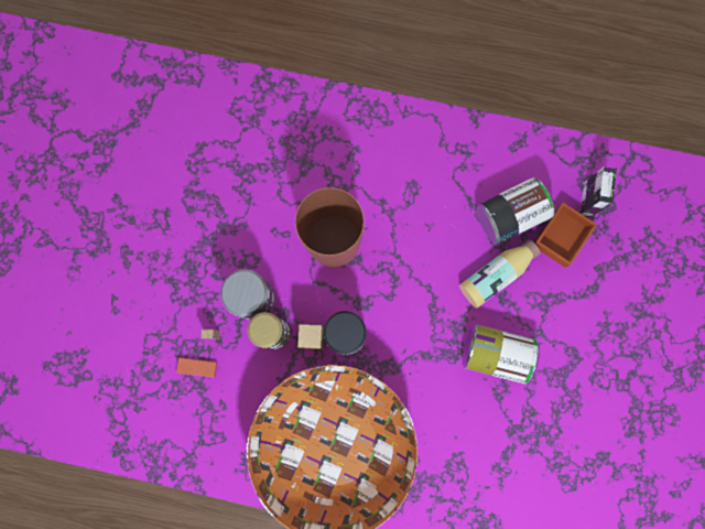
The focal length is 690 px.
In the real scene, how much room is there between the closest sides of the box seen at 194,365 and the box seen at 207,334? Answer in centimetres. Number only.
3.7
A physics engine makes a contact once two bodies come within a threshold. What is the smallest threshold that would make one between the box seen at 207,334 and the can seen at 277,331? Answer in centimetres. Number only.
6.8
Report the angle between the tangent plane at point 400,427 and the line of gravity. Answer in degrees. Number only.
29
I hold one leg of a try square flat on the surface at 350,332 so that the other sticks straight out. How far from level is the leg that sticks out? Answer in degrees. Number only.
90
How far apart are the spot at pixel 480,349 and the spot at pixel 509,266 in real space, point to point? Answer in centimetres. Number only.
15.0
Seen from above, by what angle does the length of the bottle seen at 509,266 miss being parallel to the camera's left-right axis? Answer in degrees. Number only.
37
